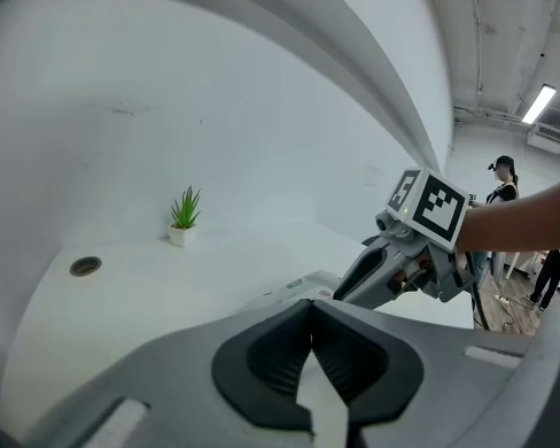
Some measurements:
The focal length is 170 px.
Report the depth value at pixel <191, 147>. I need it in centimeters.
38.0 centimeters or so.
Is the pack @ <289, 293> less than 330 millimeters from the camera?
Yes.
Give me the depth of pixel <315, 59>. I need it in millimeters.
Looks like 451 millimeters.
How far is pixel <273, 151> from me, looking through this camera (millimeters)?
Maybe 511 millimeters.
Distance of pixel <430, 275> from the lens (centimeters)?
Maybe 15.3 centimeters.
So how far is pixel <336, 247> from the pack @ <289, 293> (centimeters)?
I get 30.8 centimeters.
